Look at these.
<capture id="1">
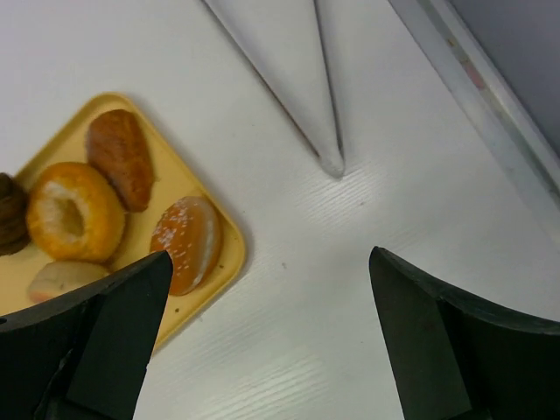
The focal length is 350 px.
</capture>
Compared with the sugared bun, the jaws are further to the right in the image.
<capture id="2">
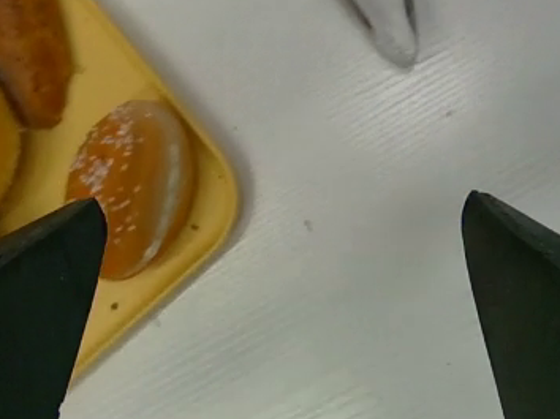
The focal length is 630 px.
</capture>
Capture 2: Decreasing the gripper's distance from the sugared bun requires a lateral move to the left.
